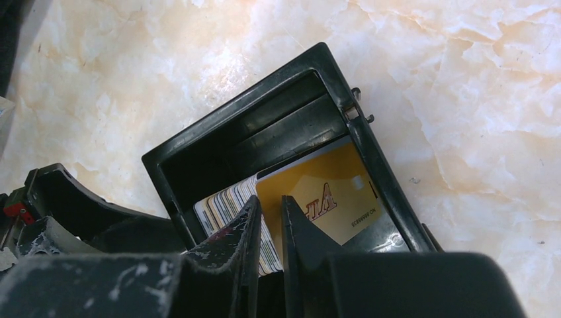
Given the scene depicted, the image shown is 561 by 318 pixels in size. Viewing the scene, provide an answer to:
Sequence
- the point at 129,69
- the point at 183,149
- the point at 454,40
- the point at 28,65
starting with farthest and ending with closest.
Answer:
the point at 28,65
the point at 129,69
the point at 454,40
the point at 183,149

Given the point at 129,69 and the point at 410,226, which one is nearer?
the point at 410,226

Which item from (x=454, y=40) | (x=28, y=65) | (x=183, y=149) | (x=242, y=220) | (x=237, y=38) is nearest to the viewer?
(x=242, y=220)

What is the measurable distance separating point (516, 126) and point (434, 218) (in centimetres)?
7.8

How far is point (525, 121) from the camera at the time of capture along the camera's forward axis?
178 mm

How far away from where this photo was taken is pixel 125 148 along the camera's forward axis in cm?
26.2

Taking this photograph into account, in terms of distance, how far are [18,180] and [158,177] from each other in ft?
0.836

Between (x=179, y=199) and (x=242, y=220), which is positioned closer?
(x=242, y=220)

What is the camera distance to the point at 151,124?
0.251m

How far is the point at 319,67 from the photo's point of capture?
13.2cm

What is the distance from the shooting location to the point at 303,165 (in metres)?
0.148

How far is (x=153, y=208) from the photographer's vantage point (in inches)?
10.32

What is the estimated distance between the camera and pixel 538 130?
0.581ft

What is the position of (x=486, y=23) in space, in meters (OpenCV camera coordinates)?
(0.129, -0.086, 0.177)

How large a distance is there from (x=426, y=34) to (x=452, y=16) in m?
0.018

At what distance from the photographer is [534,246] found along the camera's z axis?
18.6 centimetres

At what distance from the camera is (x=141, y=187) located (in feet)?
0.861

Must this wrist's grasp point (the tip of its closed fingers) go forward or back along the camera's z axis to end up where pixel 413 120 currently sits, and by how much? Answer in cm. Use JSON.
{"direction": "forward", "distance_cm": 4.7}

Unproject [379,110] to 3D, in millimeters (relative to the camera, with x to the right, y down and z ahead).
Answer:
(69, -36, 201)

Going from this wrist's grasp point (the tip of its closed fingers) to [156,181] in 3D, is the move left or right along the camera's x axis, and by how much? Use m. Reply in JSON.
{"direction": "left", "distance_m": 0.067}

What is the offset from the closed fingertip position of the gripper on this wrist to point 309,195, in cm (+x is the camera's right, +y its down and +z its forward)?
(1.9, -0.3, 0.0)

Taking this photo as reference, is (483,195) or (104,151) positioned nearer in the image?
(483,195)

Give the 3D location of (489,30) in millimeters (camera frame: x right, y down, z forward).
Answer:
(131, -82, 178)

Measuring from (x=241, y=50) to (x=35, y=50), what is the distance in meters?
0.217

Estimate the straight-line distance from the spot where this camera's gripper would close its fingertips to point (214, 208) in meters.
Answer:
0.039

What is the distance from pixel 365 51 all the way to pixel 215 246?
0.566 feet

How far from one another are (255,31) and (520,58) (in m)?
0.177
